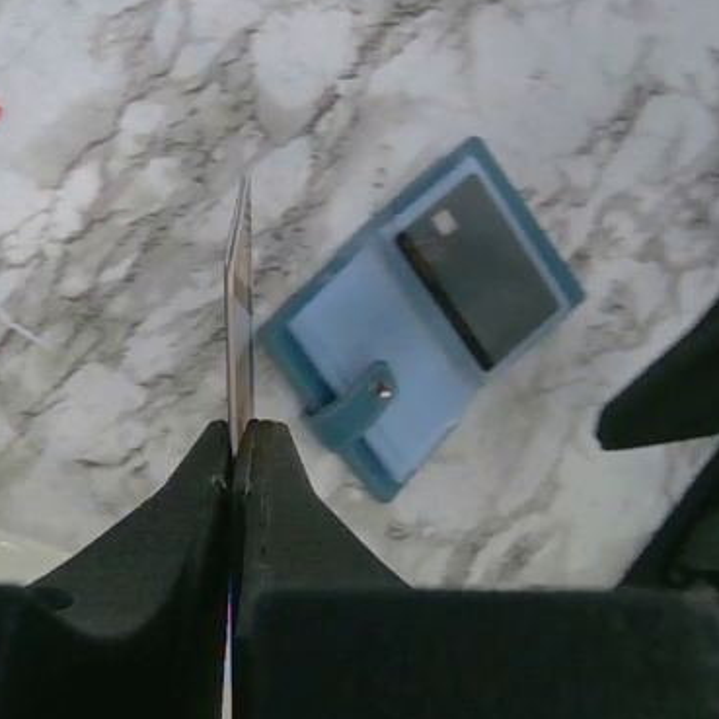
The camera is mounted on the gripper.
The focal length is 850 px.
Teleop here, how wide is the dark VIP card seen at (460, 244) so I can set the jaws? (Unit: metres) Reply in plain English. Answer: Something like 0.053 meters.
Estimate how far from the lens the dark VIP card seen at (460, 244) is. (Unit: metres) Reply in plain English. Answer: 0.409 meters or so.
Check the length of the dark VIP card seen at (460, 244). (Unit: metres) Reply in plain English. Answer: Maybe 0.083 meters.
